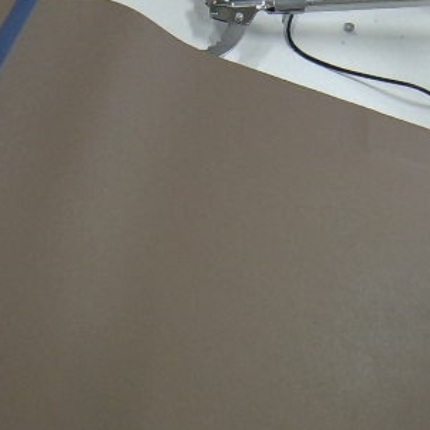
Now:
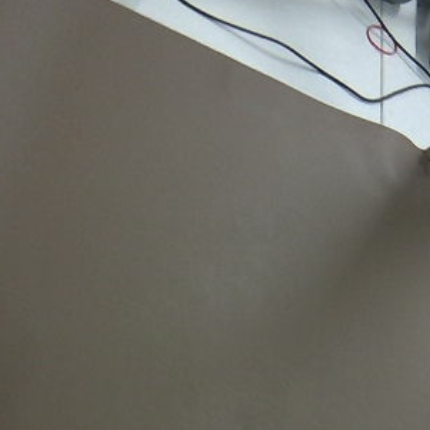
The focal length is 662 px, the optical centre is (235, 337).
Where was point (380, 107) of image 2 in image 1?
out of view
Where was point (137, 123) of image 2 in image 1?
[267, 194]
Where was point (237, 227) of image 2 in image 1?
[392, 305]
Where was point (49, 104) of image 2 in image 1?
[168, 184]
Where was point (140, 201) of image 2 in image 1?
[276, 285]
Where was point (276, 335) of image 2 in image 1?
out of view
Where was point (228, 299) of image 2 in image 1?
[390, 397]
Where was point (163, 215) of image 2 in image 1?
[303, 299]
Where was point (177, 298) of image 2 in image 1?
[327, 400]
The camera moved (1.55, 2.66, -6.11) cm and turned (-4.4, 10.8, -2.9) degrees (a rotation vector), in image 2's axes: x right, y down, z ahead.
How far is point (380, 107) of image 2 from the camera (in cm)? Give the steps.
Same point in image 1: out of view, so can't triangulate
Depth by eye ≈ 68.4 cm
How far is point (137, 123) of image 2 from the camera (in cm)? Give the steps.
Same point in image 1: (267, 194)
Lens distortion: small
Corrected for the turn = (267, 194) rotated by (4.4, -10.8, 2.9) degrees = (150, 137)
Disparity in y = 137 − 123 = 14 px
Pixels from centre = 137 − 337 = -200 px
Depth = (focal length × move down − pixels from centre × move ahead) / disparity = (662 × 2.66 − (-200) × (-6.11)) / 14 = (1760.92 − 1222) / 14 = 538.92 / 14 = 38.5 cm
